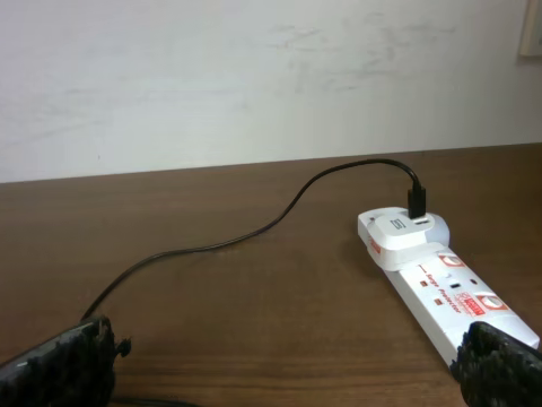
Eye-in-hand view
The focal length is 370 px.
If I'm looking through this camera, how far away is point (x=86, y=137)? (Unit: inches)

Close to 24.8 inches.

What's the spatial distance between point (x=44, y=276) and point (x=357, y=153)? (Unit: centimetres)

About 47.0 centimetres, straight-line.

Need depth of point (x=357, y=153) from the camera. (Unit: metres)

That's 0.609 metres.

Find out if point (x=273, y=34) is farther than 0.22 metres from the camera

Yes

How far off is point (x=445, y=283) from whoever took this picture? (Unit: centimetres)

Somewhere near 29.8 centimetres.

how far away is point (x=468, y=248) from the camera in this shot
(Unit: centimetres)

Around 37.2 centimetres.

